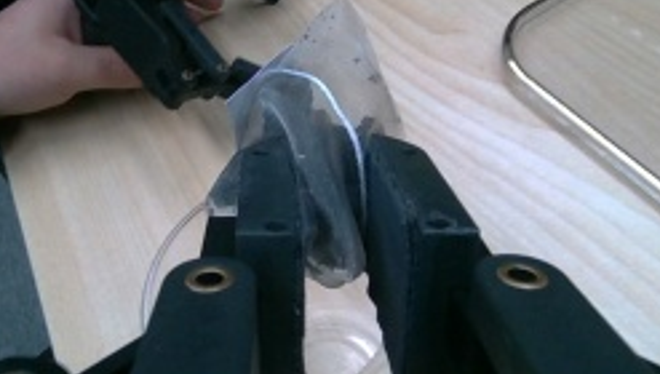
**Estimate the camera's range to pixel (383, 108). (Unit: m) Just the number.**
0.127

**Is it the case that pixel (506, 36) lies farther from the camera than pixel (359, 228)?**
Yes

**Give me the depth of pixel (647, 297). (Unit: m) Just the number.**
0.228

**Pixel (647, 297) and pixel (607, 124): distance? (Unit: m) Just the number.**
0.082

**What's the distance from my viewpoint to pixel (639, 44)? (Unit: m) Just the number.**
0.295

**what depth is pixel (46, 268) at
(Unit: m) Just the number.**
0.277

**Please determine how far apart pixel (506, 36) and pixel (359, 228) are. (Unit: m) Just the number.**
0.229

